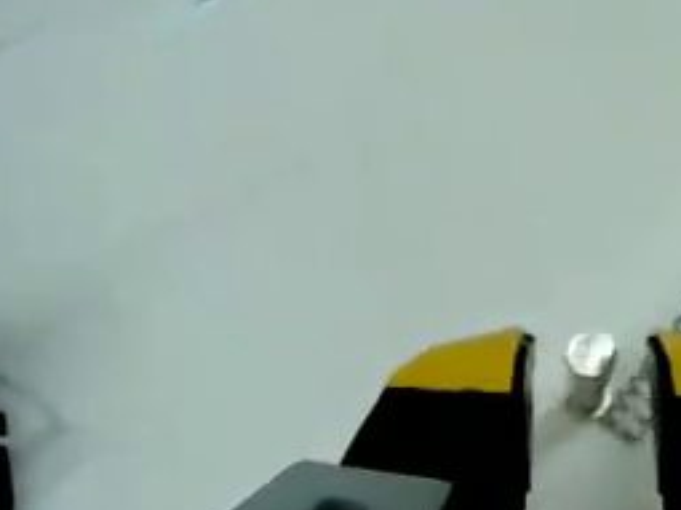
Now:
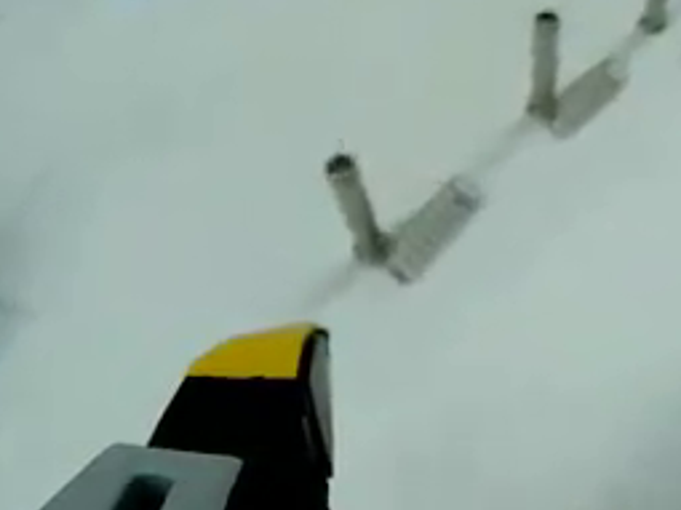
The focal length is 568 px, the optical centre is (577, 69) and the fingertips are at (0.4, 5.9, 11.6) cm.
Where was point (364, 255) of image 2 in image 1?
[575, 407]
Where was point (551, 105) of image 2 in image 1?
out of view
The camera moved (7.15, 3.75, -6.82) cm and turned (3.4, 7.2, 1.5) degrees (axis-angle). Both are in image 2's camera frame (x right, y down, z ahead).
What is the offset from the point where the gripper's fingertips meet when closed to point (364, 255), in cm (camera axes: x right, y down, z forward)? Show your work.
Same point in image 1: (575, 407)
Lens distortion: too large to triangulate
Depth by eye ≈ 21.2 cm
Right of the camera ≈ -8.7 cm
Down from the camera ≈ 7.6 cm
Offset = (right, down, depth) − fingertips = (-8.7, 7.6, 21.2) − (0.4, 5.9, 11.6) = (-9.1, 1.7, 9.6) cm
Would the fingertips close on that exact spot? no
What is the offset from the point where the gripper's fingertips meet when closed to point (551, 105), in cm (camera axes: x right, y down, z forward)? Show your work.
Same point in image 1: out of view, so can't triangulate
Depth by eye ≈ 27.7 cm
Right of the camera = (x − centre x) × depth ÷ focal length = (551 − 577) × 27.7 ÷ 568 = -1.3 cm
Down from the camera = (y − centre y) × depth ÷ focal length = (105 − 69) × 27.7 ÷ 568 = 1.8 cm
Offset = (right, down, depth) − fingertips = (-1.3, 1.8, 27.7) − (0.4, 5.9, 11.6) = (-1.7, -4.1, 16.1) cm
Would the fingertips close on that exact spot? no
